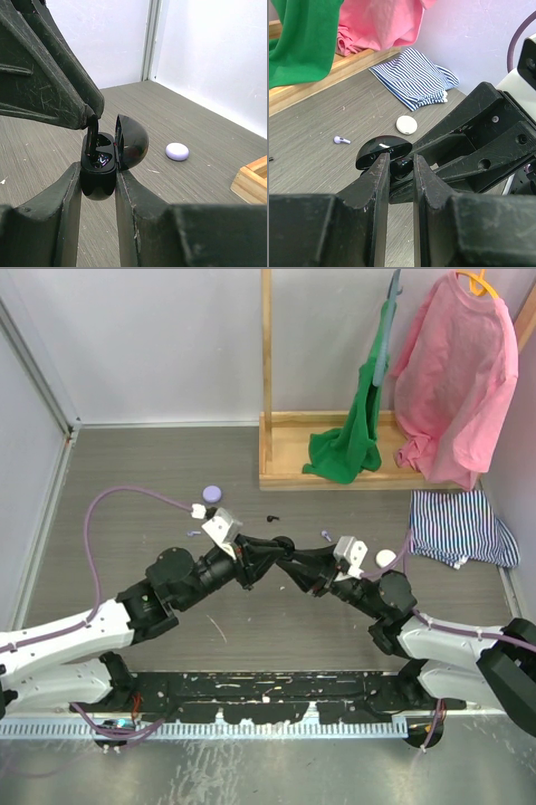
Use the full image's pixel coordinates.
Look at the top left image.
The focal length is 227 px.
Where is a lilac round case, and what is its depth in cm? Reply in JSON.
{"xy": [176, 152], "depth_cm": 48.0}
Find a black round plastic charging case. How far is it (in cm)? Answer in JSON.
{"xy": [97, 175], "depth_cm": 11.9}
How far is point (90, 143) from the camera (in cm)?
13.4
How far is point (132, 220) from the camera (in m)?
0.066
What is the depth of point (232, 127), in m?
0.603
